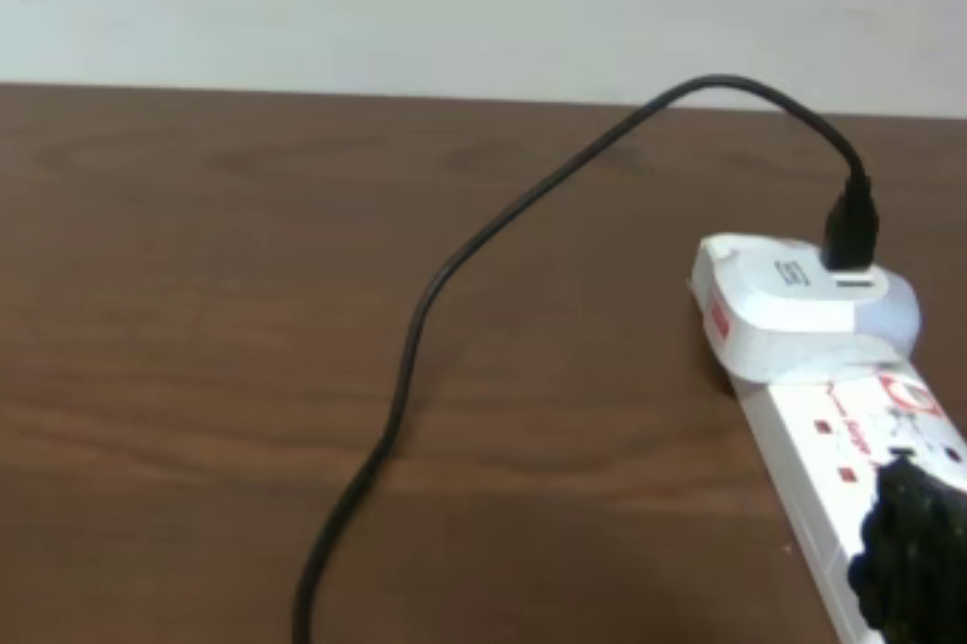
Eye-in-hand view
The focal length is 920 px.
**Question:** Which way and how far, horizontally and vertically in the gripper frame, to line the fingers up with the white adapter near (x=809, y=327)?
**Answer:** The alignment correction needed for the white adapter near (x=809, y=327) in the tool frame is 15 centimetres to the right and 9 centimetres down.

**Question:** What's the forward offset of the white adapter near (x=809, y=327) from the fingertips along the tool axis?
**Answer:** Approx. 21 centimetres.

